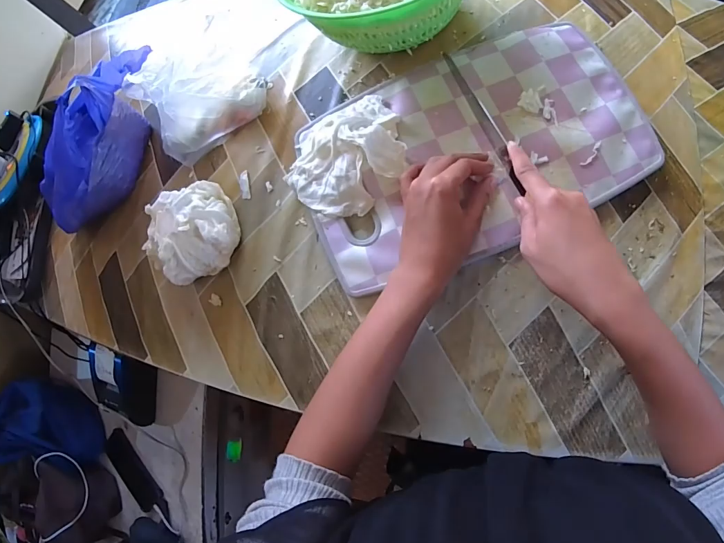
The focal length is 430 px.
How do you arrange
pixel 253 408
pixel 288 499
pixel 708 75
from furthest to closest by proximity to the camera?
1. pixel 253 408
2. pixel 708 75
3. pixel 288 499

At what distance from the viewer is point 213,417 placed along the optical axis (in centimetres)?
69.3

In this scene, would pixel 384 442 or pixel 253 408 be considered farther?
pixel 253 408

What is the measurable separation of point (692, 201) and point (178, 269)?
1.804 feet

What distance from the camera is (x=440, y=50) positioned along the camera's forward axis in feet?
1.442

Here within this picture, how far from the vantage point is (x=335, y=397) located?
0.335 metres

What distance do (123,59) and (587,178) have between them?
599 millimetres

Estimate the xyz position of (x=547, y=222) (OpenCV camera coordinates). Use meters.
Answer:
(0.132, -0.036, 0.283)

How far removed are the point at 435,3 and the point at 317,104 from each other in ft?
0.607

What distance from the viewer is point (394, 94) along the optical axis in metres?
0.432

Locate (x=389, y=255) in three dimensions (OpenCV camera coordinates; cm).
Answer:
(2.6, -1.5, 40.5)

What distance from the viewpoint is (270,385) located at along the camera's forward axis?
1.407 feet

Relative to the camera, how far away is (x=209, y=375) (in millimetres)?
456

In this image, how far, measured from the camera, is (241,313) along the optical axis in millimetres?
457

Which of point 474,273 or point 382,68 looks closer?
point 474,273

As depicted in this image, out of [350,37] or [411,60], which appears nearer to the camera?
[350,37]

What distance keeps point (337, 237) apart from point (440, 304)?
12.0 centimetres

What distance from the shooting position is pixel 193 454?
0.666 meters

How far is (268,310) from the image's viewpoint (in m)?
0.446

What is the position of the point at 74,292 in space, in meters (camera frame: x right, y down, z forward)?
(-0.453, 0.033, 0.555)

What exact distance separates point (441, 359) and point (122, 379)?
21.89 inches

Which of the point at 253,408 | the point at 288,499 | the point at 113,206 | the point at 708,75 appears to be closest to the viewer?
the point at 288,499

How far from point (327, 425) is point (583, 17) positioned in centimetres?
52.8
